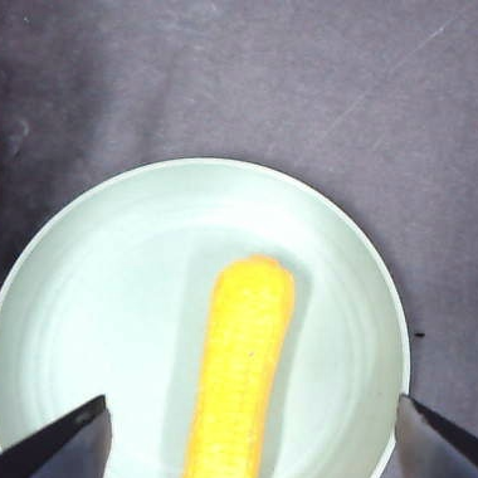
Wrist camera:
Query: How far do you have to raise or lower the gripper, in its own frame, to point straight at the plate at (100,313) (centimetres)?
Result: Go 4.1 centimetres down.
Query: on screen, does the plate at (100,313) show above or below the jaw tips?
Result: The plate at (100,313) appears above the jaw tips in the shot.
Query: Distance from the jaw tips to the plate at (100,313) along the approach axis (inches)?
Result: 6.2 inches or so.
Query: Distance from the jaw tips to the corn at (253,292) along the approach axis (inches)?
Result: 5.0 inches or so.
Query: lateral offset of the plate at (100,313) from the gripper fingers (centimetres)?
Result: Roughly 8.0 centimetres to the left.
